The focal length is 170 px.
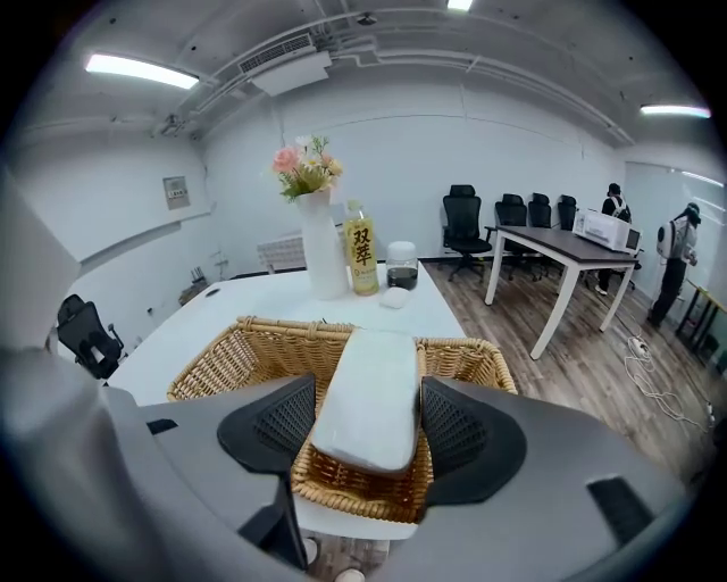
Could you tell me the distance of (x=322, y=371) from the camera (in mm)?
203

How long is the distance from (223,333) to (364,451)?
0.22 m

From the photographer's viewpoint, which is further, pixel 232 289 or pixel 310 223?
pixel 232 289

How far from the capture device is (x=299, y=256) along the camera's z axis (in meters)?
1.59

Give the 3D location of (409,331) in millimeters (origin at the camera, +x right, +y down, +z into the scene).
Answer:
(77, 63, 279)

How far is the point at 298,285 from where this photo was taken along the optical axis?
1.600 feet

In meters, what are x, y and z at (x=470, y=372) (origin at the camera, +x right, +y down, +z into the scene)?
(0.107, 0.079, 0.147)

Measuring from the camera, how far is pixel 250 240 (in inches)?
99.19

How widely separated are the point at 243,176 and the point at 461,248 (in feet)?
10.64

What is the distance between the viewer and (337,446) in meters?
0.07

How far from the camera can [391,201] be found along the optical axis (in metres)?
2.12

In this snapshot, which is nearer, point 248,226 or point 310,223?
point 310,223

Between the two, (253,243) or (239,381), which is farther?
(253,243)

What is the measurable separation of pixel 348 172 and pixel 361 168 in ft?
0.61

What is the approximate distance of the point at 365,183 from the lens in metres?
2.04

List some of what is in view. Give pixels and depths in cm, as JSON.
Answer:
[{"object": "basket", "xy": [226, 357], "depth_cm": 18.0}, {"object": "tissues", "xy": [369, 391], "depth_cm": 9.4}]

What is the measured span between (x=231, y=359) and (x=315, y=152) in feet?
1.07

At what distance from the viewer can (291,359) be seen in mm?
205
